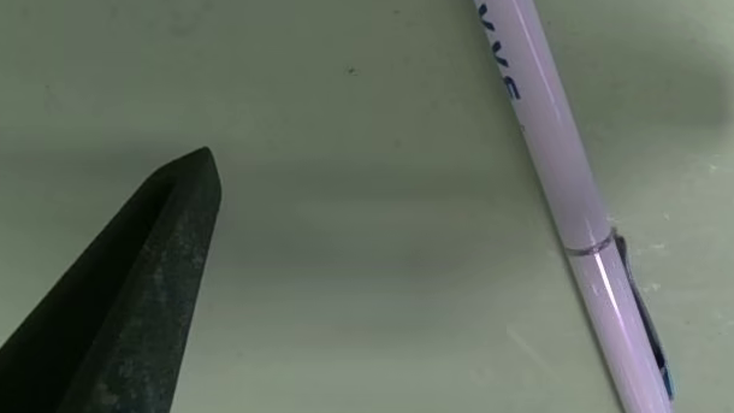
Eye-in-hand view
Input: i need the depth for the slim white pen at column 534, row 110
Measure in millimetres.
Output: Looks like 134 mm.
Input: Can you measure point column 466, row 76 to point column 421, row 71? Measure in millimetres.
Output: It's about 8 mm.
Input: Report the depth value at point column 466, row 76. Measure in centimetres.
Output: Roughly 13.4 cm.
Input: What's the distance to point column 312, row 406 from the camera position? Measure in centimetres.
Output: 15.6 cm.
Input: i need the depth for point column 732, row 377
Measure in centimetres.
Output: Somewhere near 15.5 cm.
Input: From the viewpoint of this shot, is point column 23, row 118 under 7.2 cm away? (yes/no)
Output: no
